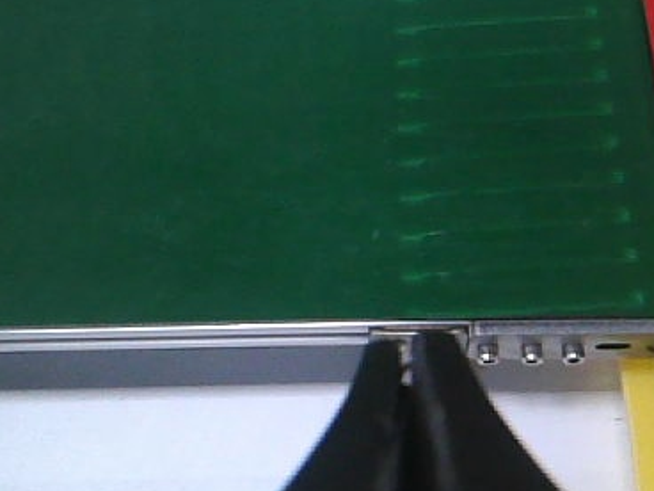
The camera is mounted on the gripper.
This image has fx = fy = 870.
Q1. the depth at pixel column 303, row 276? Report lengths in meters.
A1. ~0.299 meters

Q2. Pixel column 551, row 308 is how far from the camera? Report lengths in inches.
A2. ~11.3 inches

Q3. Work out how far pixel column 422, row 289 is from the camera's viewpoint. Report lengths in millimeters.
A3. ~294 millimeters

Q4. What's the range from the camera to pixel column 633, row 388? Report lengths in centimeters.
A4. ~31.7 centimeters

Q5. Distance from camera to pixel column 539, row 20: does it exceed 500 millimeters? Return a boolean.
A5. False

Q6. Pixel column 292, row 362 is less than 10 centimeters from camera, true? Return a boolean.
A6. False

